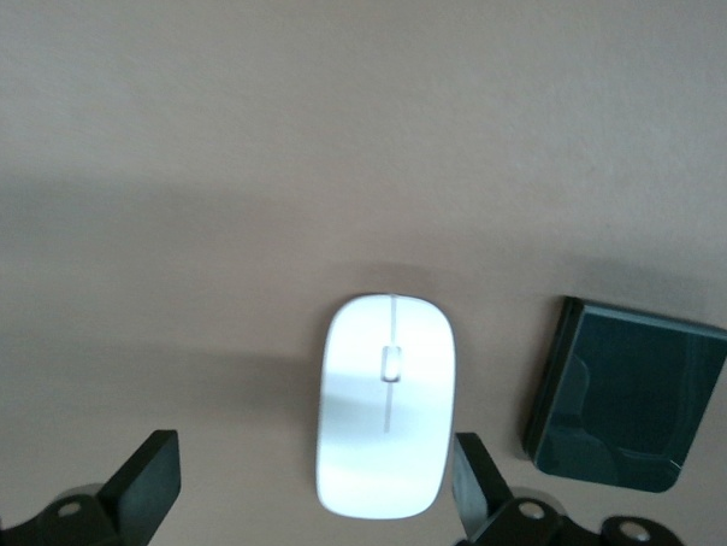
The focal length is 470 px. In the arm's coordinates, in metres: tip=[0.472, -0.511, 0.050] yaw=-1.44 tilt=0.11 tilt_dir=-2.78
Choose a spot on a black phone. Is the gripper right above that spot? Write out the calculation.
Black phone: pixel (625, 394)
Going straight down, the gripper lands at: (319, 417)
Offset right in the picture ≈ 0.139 m
Offset up in the picture ≈ 0.001 m
Picture right, in the arm's axes = (cos(yaw), sin(yaw)) = (cos(-1.44), sin(-1.44)) = (0.130, -0.991)
Picture up, in the arm's axes = (-sin(yaw), cos(yaw)) = (0.991, 0.130)
Move = offset right * picture right + offset up * picture up = 0.139 * (0.130, -0.991) + 0.001 * (0.991, 0.130) = (0.019, -0.138) m
Goal = tip + move = (0.472, -0.511) + (0.019, -0.138) = (0.491, -0.649) m
Distance to move = sqrt(0.019^2 + (-0.138)^2) = 0.139 m
Lined up (within 0.02 m)? 0.139 >= 0.02, so no
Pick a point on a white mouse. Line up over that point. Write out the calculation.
White mouse: pixel (385, 407)
Going straight down, the gripper lands at: (319, 417)
Offset right in the picture ≈ 0.029 m
Offset up in the picture ≈ 0.004 m
Picture right, in the arm's axes = (cos(yaw), sin(yaw)) = (cos(-1.44), sin(-1.44)) = (0.130, -0.991)
Picture up, in the arm's axes = (-sin(yaw), cos(yaw)) = (0.991, 0.130)
Move = offset right * picture right + offset up * picture up = 0.029 * (0.130, -0.991) + 0.004 * (0.991, 0.130) = (0.008, -0.028) m
Goal = tip + move = (0.472, -0.511) + (0.008, -0.028) = (0.480, -0.539) m
Distance to move = sqrt(0.008^2 + (-0.028)^2) = 0.029 m
Lined up before the move (within 0.02 m)? 0.029 >= 0.02, so no
